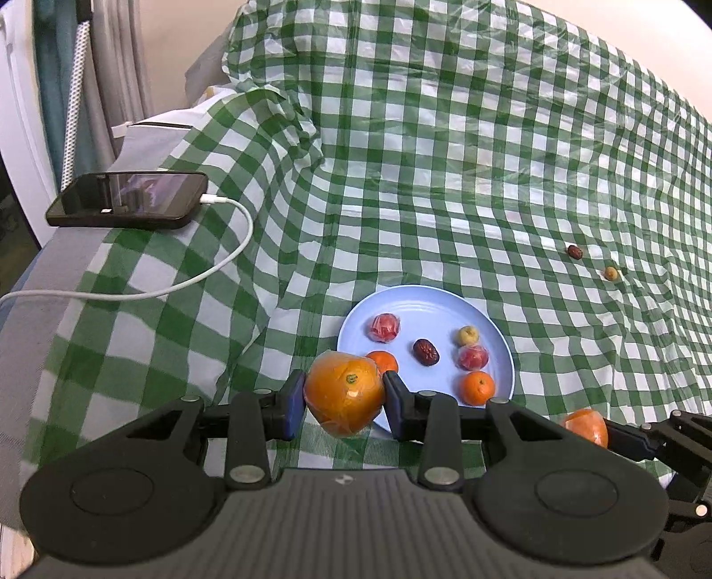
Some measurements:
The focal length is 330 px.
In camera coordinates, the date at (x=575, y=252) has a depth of 504 mm.
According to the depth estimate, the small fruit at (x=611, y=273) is 474 mm from the camera.
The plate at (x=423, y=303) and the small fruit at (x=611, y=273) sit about 413 mm from each other.
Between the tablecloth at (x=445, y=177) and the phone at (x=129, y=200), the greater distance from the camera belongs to the tablecloth.
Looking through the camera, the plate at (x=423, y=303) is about 402 mm away.
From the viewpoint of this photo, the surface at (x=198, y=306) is 236 mm away.
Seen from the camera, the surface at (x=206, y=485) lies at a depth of 53 mm.
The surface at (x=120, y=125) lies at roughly 526 mm from the camera.
